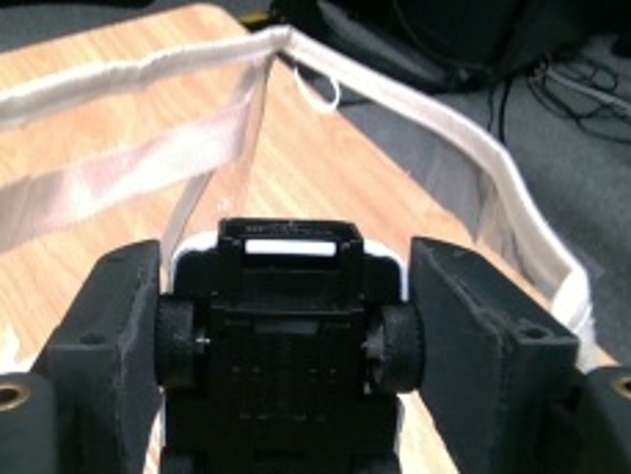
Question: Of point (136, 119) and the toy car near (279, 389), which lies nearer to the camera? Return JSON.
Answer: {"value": "toy car near (279, 389)"}

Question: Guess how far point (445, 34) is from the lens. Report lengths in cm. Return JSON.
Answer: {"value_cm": 155}

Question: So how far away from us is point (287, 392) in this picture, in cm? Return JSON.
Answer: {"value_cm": 9}

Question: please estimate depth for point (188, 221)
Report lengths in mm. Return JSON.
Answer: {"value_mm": 314}

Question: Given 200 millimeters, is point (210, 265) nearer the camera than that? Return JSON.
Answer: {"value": true}

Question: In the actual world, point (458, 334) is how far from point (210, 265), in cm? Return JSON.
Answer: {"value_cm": 4}

